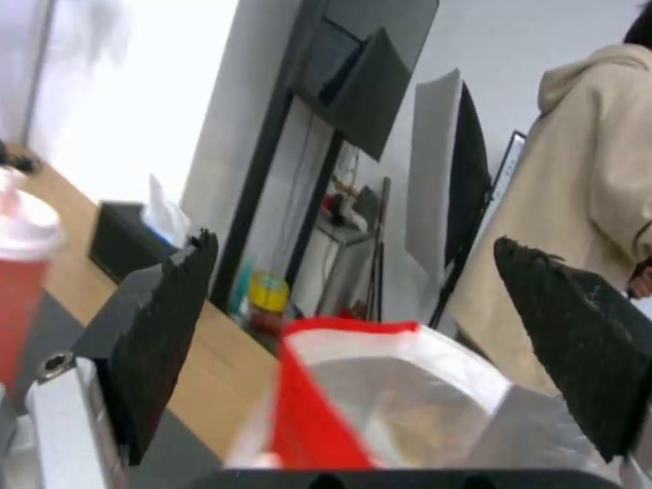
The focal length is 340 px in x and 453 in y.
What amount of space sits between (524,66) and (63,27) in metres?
2.569

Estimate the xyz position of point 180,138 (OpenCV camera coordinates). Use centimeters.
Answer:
(-34.2, -18.6, 80.2)

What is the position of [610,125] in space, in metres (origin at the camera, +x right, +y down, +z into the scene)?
(0.637, -0.200, 0.747)

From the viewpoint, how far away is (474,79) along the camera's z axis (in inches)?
96.53

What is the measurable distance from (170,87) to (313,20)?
35.8cm

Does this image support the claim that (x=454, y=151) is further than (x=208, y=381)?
Yes

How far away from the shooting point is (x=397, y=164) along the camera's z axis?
2.720 metres

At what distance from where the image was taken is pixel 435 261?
1566mm

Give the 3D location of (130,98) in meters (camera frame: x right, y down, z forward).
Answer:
(-0.482, -0.271, 0.845)

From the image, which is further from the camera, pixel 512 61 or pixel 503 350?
pixel 512 61

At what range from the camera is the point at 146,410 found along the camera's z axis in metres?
0.082

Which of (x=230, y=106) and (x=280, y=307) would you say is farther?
(x=280, y=307)

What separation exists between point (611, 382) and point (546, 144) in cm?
95.1

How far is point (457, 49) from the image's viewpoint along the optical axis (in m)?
2.484

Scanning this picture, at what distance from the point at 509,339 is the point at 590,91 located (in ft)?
1.610

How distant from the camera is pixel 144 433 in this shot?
0.081m

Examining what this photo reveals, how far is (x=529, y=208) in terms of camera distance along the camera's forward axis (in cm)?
85.7

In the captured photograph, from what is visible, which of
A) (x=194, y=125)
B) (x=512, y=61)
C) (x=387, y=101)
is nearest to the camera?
(x=194, y=125)

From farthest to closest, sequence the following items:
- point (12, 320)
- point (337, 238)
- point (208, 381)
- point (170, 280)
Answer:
1. point (337, 238)
2. point (208, 381)
3. point (12, 320)
4. point (170, 280)

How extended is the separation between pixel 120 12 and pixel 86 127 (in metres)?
0.239

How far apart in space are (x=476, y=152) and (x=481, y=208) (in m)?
0.247

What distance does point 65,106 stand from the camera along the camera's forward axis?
36.21 inches

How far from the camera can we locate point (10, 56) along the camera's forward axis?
3.038ft
